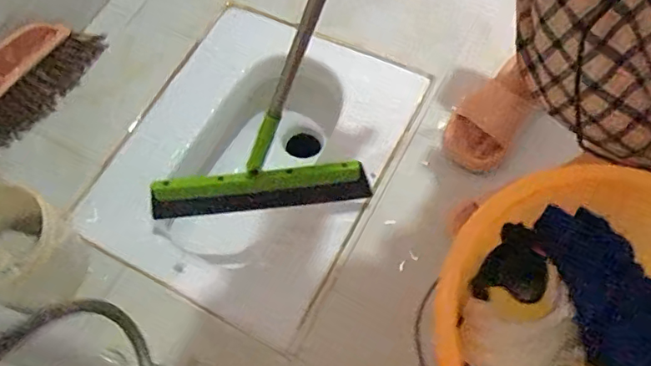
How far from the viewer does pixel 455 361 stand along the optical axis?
469 millimetres

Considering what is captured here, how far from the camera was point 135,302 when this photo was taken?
30.74 inches

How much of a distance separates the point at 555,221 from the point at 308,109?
2.182 ft

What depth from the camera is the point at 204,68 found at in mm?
966

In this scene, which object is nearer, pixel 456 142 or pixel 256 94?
pixel 456 142

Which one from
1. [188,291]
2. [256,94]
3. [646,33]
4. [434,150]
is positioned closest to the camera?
[646,33]

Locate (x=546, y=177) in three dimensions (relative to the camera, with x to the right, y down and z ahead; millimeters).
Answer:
(218, -5, 531)

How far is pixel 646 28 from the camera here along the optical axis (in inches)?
18.86

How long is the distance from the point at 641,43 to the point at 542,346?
291mm

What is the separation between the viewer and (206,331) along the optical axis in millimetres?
767

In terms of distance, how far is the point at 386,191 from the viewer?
852 mm

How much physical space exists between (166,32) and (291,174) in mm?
525

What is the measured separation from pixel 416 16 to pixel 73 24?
0.72 meters

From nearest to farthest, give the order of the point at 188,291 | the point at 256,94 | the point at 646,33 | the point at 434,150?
1. the point at 646,33
2. the point at 188,291
3. the point at 434,150
4. the point at 256,94

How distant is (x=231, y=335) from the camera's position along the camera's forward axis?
0.76 m

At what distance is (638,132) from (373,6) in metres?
0.73

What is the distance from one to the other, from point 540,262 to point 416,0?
0.84m

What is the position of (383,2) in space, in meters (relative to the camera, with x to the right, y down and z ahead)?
(0.128, -0.397, 1.171)

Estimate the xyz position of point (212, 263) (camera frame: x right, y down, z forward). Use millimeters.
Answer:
(-177, 126, 828)

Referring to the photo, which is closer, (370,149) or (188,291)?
(188,291)

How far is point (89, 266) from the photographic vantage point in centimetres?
81.5

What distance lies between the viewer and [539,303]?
498mm
